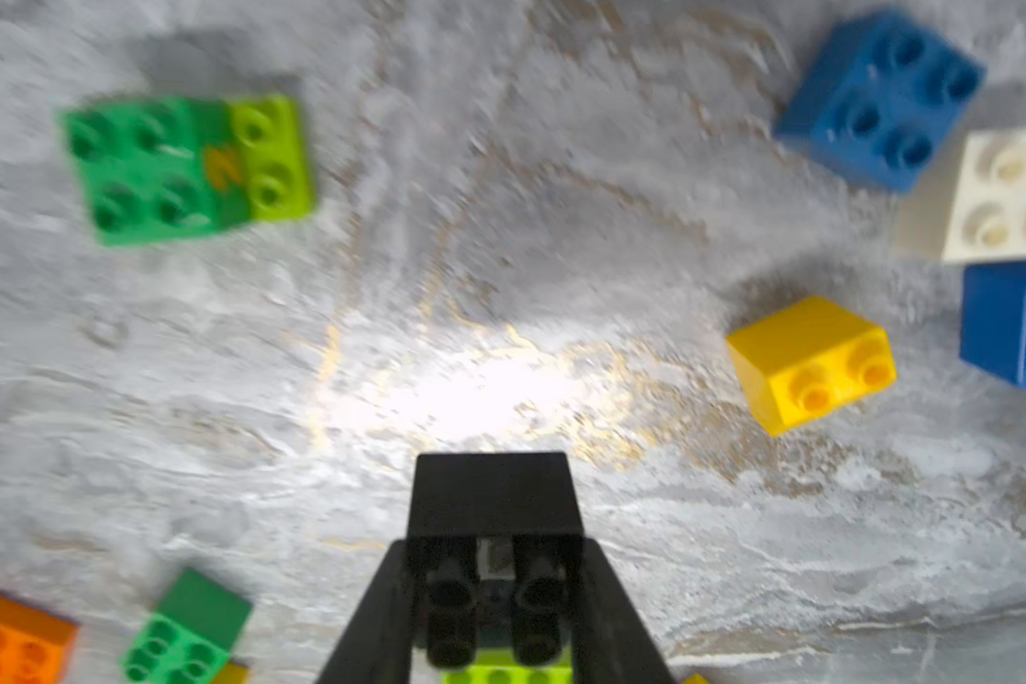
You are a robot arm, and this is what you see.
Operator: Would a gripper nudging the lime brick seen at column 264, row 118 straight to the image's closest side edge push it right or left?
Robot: left
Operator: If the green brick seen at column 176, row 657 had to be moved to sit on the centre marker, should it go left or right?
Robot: right
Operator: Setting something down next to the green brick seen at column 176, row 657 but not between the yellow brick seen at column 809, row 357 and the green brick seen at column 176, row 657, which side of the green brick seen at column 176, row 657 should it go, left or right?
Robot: left
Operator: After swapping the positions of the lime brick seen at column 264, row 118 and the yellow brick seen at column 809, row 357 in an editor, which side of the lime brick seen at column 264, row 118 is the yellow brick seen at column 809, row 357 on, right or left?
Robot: left
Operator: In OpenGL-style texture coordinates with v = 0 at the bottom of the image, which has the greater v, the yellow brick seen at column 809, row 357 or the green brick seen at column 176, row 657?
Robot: the yellow brick
